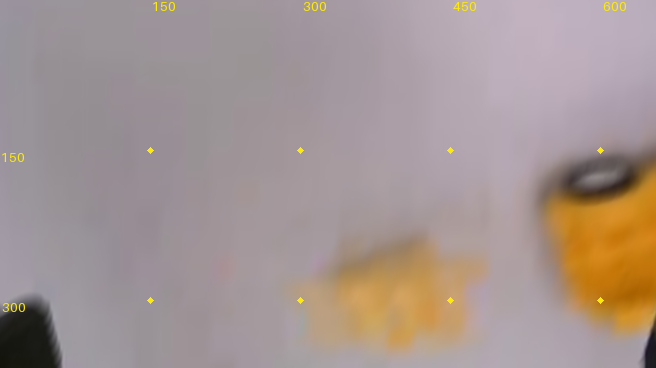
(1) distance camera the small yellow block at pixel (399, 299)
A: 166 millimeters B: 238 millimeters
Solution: B: 238 millimeters
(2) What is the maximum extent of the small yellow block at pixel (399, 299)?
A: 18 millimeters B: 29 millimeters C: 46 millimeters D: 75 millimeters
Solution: D: 75 millimeters
